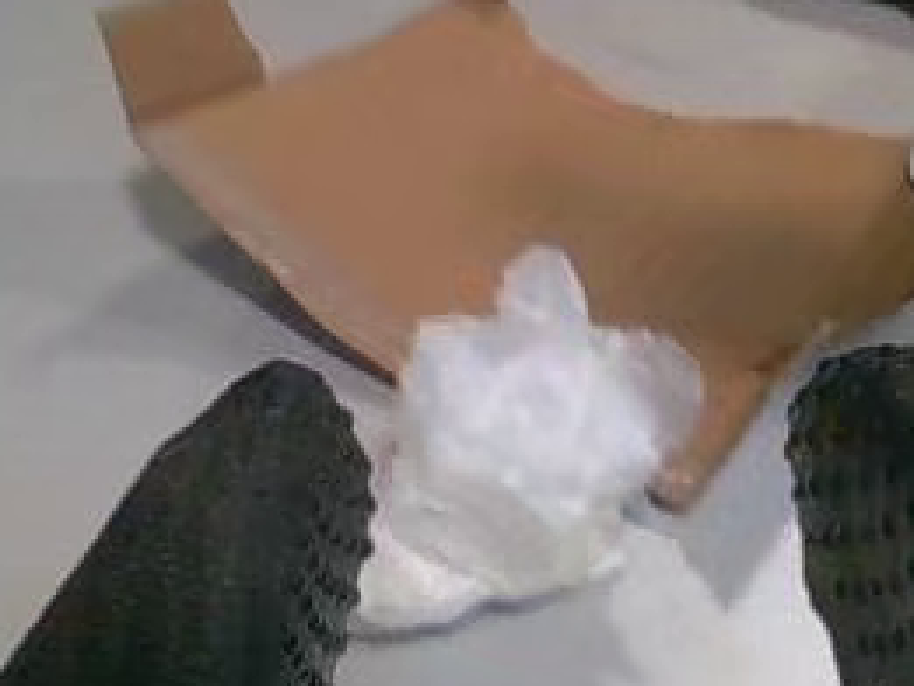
the crumpled white wad at (520, 439) max extent: 2.6 inches
the crumpled white wad at (520, 439) depth (from camera): 9.8 inches
the crumpled white wad at (520, 439) physical width: 1.8 inches
